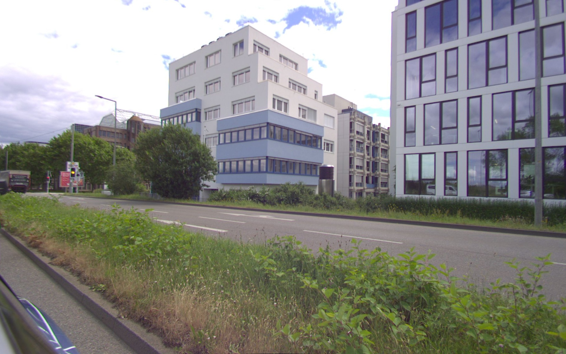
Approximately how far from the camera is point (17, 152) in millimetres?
75140

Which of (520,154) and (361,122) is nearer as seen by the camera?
(520,154)

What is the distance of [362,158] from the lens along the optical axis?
62553 mm

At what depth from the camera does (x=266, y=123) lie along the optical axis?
106 feet

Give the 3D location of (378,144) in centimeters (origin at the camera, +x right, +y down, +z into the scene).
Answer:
(2361, -712, 6977)

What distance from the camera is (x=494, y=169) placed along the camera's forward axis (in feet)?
61.1

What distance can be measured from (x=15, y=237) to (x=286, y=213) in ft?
31.7

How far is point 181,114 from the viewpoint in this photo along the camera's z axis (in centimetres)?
4381

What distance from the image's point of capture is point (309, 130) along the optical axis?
38178 millimetres

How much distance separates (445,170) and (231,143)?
23882 mm

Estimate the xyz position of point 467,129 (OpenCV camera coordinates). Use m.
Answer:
(12.61, -2.98, 19.63)

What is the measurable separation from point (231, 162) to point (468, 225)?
97.2ft

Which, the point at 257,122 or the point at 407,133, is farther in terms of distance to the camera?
the point at 257,122

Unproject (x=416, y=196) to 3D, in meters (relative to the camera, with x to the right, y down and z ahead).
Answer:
(10.04, 1.47, 21.45)

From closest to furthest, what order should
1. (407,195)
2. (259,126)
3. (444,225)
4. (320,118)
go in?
(444,225), (407,195), (259,126), (320,118)

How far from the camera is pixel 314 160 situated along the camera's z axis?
3911 cm

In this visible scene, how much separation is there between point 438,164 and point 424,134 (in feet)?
7.85

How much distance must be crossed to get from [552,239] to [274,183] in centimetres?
2647

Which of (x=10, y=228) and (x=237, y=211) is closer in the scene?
(x=10, y=228)

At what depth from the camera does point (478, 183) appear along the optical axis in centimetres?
1917

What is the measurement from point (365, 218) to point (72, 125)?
46.6 meters

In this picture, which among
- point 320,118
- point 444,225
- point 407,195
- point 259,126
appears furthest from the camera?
point 320,118

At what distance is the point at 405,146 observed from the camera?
22.2 metres
